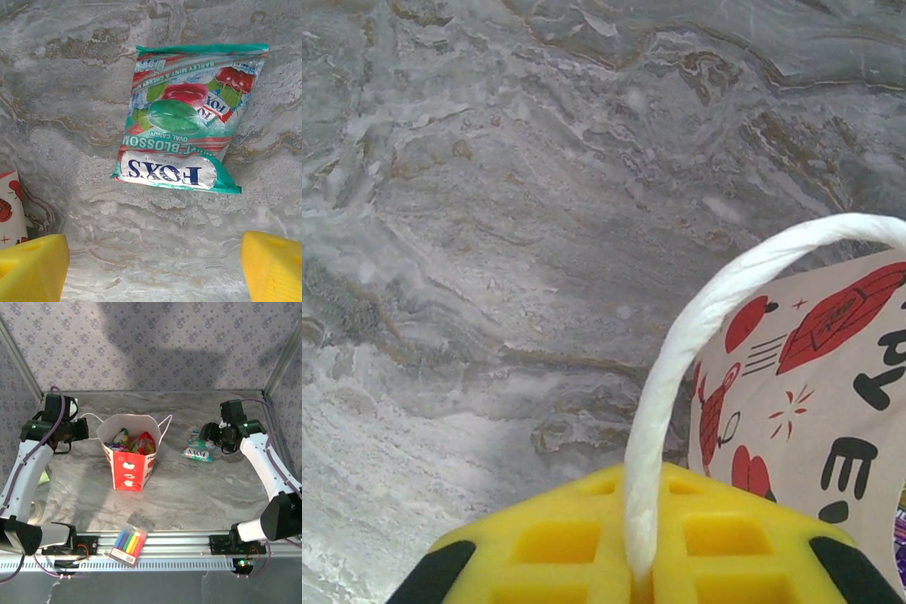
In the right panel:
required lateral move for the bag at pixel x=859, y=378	Right
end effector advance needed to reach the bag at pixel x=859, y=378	38 mm
